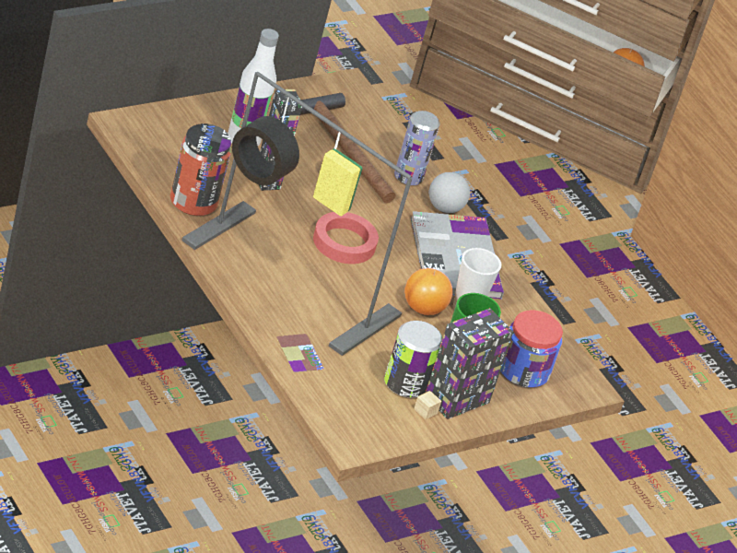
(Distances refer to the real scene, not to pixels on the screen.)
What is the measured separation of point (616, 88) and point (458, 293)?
1530 mm

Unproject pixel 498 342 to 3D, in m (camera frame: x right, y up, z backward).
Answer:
(0.209, -0.106, -4.987)

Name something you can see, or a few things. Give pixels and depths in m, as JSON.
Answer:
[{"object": "can", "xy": [417, 147], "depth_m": 5.426}, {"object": "box", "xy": [469, 362], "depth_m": 4.968}]

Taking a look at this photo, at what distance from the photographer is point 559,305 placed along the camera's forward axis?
21.396ft

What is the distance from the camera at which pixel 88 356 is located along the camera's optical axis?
6082 mm

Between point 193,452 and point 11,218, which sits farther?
point 11,218

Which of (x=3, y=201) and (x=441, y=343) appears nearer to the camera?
(x=441, y=343)

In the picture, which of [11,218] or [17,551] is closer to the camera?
[17,551]

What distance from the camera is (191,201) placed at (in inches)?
207.34

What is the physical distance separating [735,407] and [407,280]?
4.560 feet

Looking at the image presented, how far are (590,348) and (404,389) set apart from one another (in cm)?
144.9

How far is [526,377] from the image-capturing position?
5.125 m

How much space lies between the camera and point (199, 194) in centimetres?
525.5

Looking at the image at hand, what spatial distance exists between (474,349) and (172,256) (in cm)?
122.9

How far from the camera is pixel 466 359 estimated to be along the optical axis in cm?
495.8

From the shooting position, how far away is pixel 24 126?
623.5 cm

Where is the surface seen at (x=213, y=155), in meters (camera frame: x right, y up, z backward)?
(-0.260, 0.203, -5.207)

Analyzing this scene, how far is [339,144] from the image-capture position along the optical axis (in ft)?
18.094
